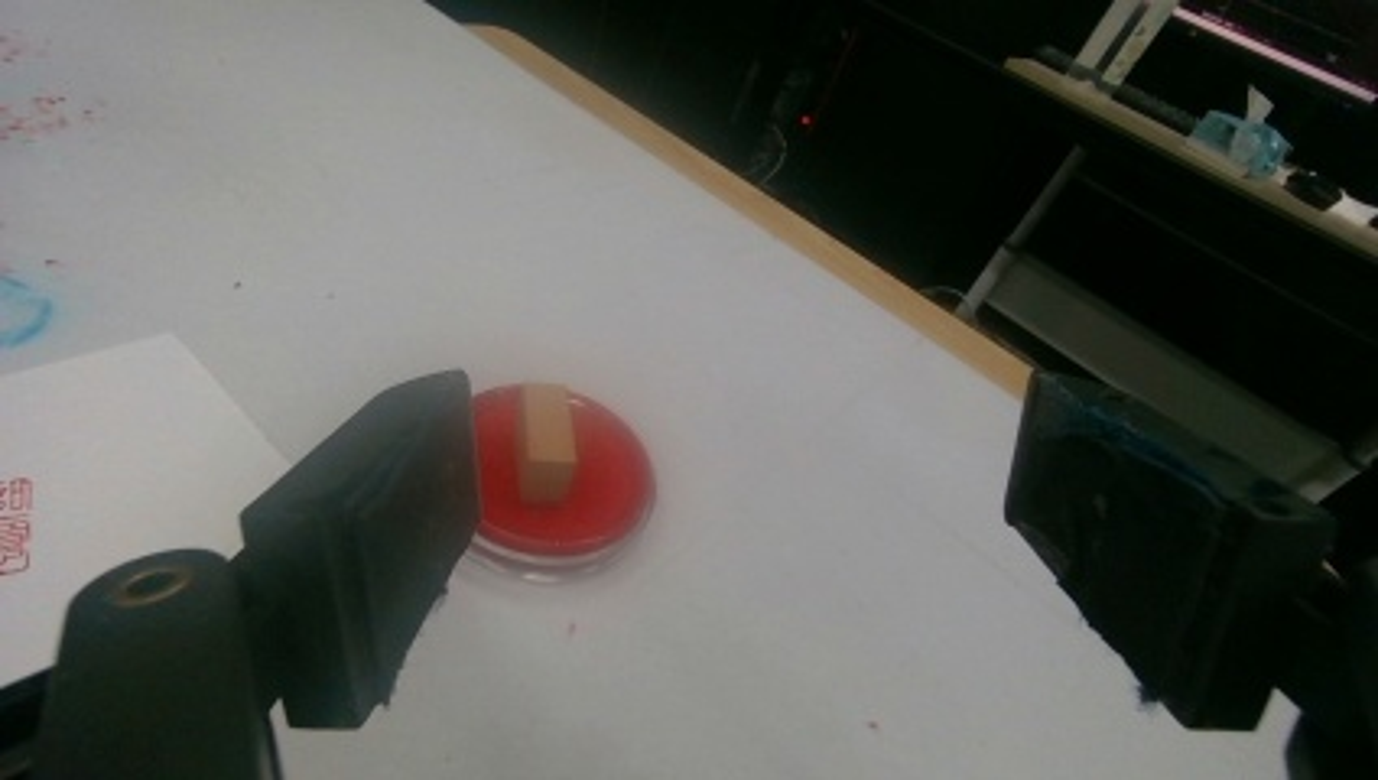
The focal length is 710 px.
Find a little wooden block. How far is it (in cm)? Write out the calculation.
Pixel: (547, 450)
Edge pixels: (547, 385), (547, 502)
Size in pixels = 502 - 385 = 117 px
True size ≈ 3.9 cm
Depth = focal length * true size / size in pixels = 710 * 3.9 / 117 = 23.7 cm
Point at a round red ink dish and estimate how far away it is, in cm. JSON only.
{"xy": [557, 541], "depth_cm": 22.1}
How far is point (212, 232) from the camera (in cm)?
29.8
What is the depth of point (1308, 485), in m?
1.433
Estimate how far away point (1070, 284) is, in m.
1.600
